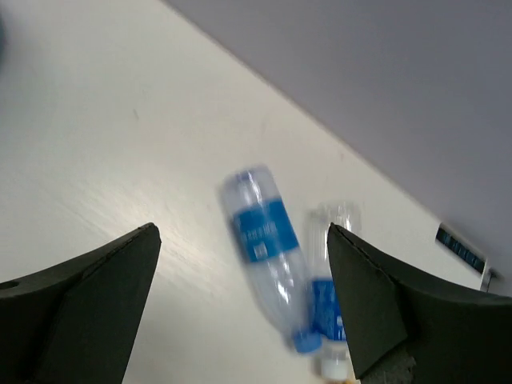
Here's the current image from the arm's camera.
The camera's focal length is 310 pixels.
Question: Compute the distance from the fingertips to the blue label at <264, 228>. Round it. Spell it out.
Answer: Twenty centimetres.

Question: quick check: the white cap at <333, 368> left or right of the tool tip
Answer: Right.

Question: How far from the camera would you say the blue-labelled bottle at <289, 286> is? Round it. Spell it out.
Answer: Forty centimetres.

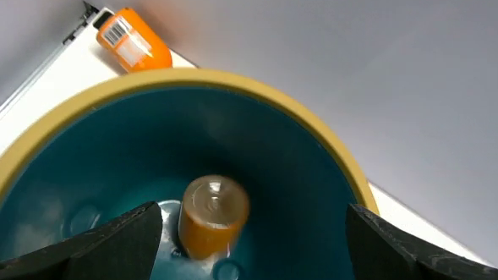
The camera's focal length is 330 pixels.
Question: Compute the distance from the fingertips to the orange bottle at <124, 34>. Round it. Spell it out.
Answer: Thirty-six centimetres.

